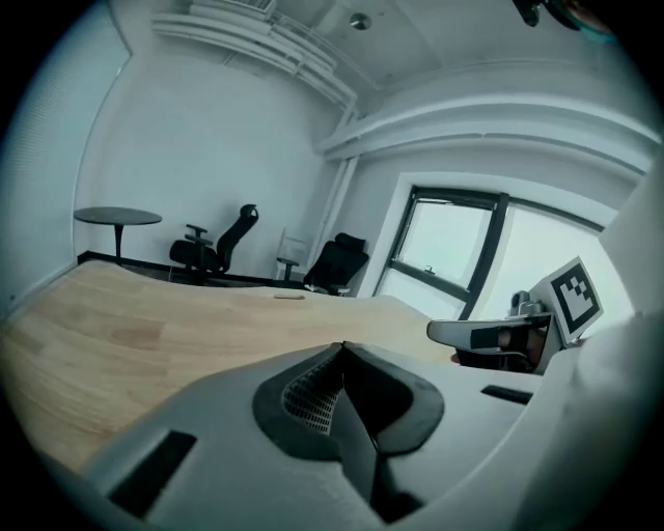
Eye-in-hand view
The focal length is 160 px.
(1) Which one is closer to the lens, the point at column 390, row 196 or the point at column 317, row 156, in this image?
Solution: point at column 390, row 196
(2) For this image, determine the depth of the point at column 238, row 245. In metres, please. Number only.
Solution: 1.77
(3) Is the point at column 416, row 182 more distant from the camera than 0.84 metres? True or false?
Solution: true
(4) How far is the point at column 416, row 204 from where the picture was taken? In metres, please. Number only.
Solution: 1.57
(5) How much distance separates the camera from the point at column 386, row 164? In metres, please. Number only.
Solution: 1.58
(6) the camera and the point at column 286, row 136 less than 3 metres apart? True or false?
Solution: true
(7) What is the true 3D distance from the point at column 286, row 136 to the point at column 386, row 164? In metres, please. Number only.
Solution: 1.31
